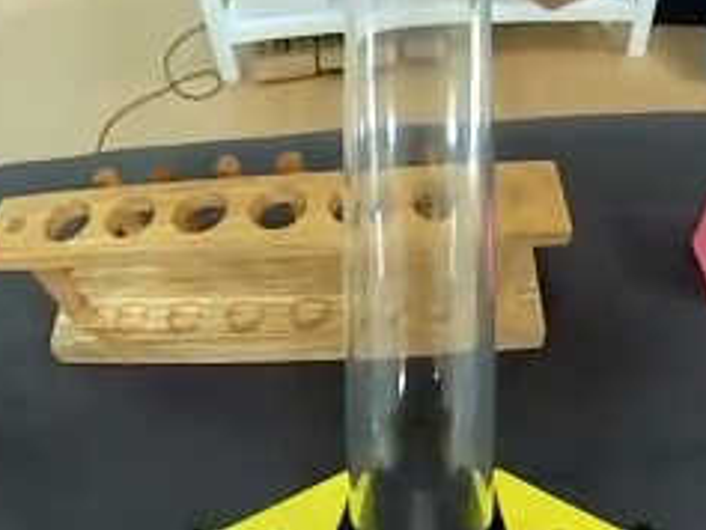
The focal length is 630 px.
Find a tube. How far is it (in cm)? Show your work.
Position in the image: (415, 209)
Edges: (347, 367), (493, 367)
Apparent span = 493 - 347 = 146 px
Physical span ~ 2.3 cm
Depth = focal length * physical span / apparent span = 630 * 2.3 / 146 = 9.9 cm
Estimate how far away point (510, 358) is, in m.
0.281
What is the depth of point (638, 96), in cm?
157.3
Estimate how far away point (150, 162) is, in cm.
35.5
